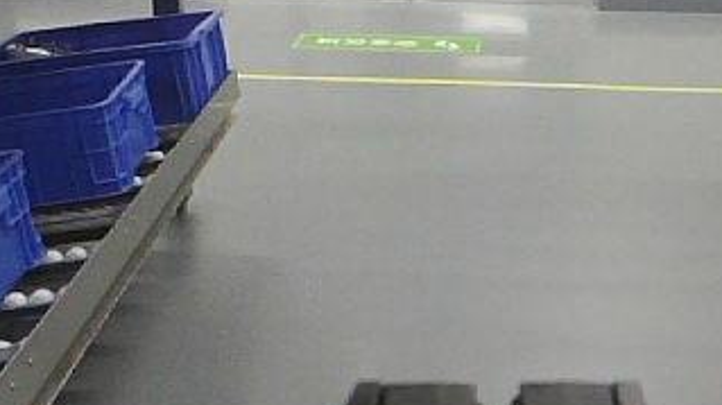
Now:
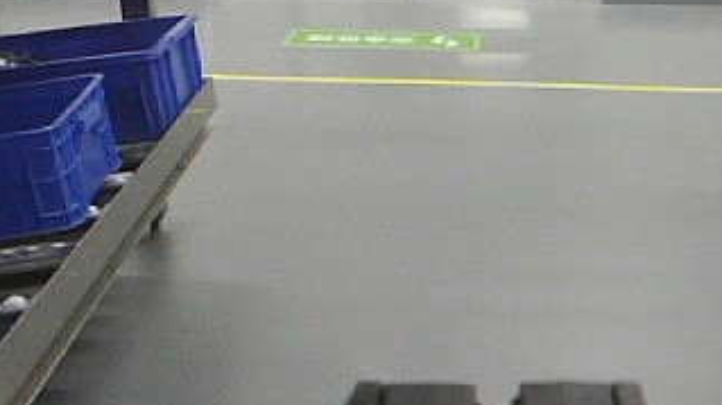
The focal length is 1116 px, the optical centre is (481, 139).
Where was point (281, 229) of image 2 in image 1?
[298, 211]
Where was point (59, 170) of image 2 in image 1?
[110, 142]
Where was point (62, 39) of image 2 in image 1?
[100, 33]
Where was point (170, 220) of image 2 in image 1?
[195, 203]
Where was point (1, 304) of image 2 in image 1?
[64, 254]
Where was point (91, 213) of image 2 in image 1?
[136, 183]
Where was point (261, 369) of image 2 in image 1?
[285, 330]
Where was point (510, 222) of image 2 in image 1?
[510, 206]
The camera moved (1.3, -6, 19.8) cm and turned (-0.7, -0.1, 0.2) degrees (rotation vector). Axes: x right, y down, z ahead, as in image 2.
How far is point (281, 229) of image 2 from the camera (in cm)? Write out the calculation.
In image 1: (298, 211)
Lens distortion: small
With the camera's turn undone = (298, 211) rotated by (0.7, 0.1, -0.2) degrees = (300, 198)
Disparity in y = 198 - 229 = -31 px
Pixels from centre = 198 - 139 = 59 px
Depth = (focal length * move down - pixels from centre * move ahead) / disparity = (1116 * (-6) - 59 * 19.8) / (-31) = (-6696 - 1168.2) / (-31) = -7864.2 / (-31) = 253.7 cm
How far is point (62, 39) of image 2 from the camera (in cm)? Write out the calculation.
In image 1: (100, 33)
Lens distortion: small
With the camera's turn undone = (100, 33) rotated by (0.7, 0.1, -0.2) degrees = (101, 21)
Disparity in x = 101 - 62 = 39 px
Pixels from centre = 101 - 481 = -380 px
Depth = (focal length * move right - pixels from centre * move ahead) / disparity = (1116 * 1.3 - (-380) * 19.8) / 39 = (1450.8 - (-7524)) / 39 = 8974.8 / 39 = 230.1 cm
